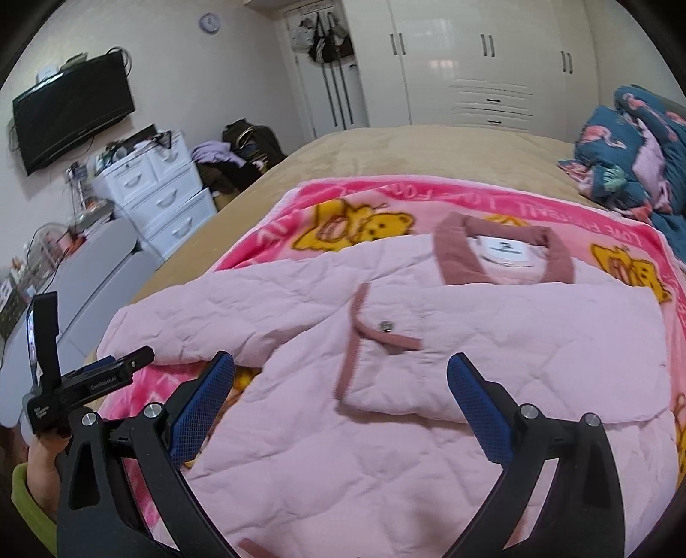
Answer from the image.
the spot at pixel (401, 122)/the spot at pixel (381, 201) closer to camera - The spot at pixel (381, 201)
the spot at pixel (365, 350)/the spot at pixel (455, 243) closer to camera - The spot at pixel (365, 350)
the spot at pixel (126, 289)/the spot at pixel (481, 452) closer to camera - The spot at pixel (481, 452)
